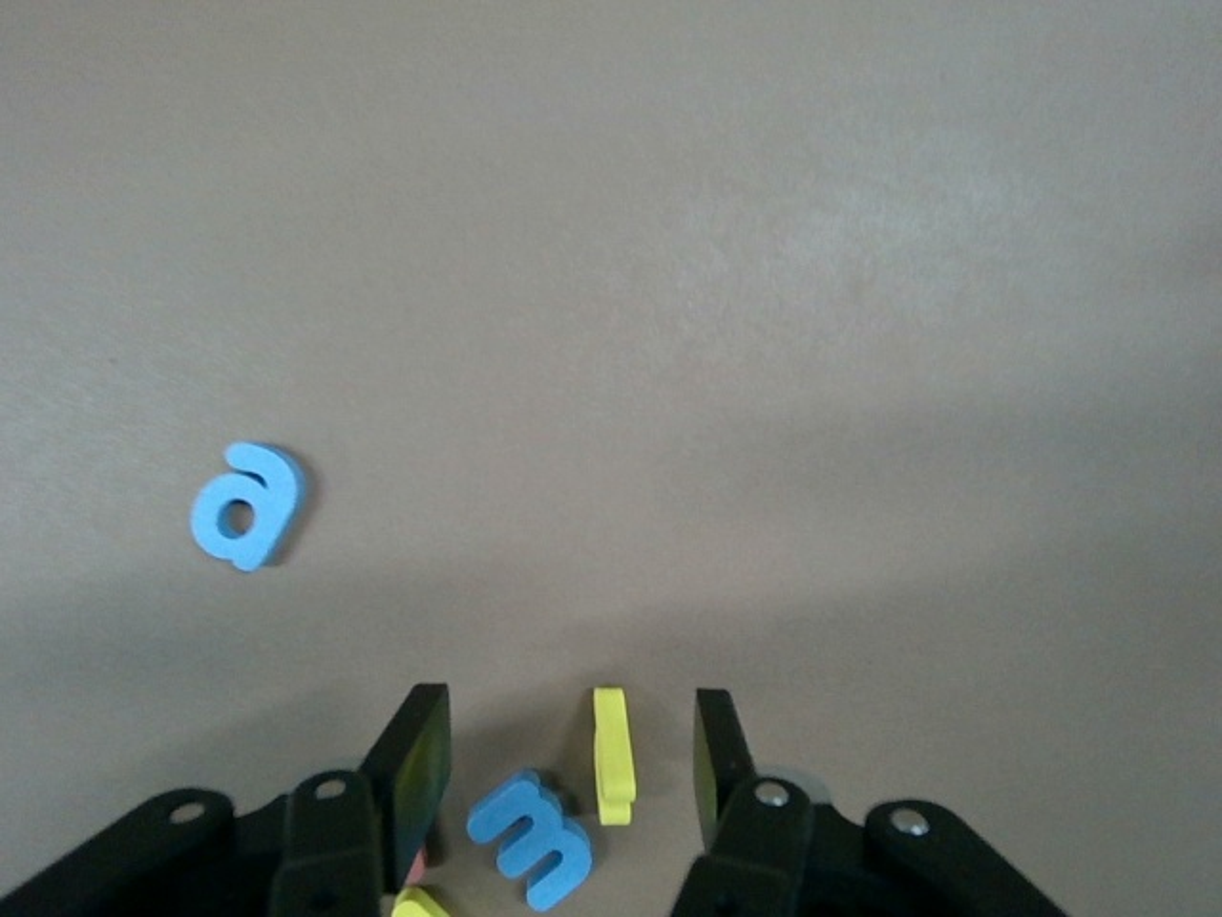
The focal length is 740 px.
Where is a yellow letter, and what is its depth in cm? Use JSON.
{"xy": [611, 759], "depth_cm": 20.4}
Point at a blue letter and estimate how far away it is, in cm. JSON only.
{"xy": [533, 835], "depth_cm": 21.5}
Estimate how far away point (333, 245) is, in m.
0.209
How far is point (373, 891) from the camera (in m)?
0.085
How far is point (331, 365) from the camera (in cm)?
21.1
